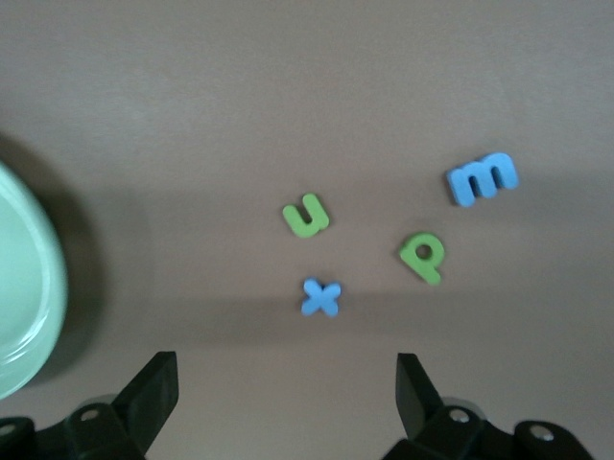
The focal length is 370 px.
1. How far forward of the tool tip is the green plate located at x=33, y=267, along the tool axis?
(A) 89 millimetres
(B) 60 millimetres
(A)
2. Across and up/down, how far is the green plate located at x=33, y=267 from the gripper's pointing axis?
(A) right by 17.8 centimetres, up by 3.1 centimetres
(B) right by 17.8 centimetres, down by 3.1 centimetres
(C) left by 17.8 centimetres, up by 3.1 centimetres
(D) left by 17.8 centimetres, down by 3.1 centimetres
(C)
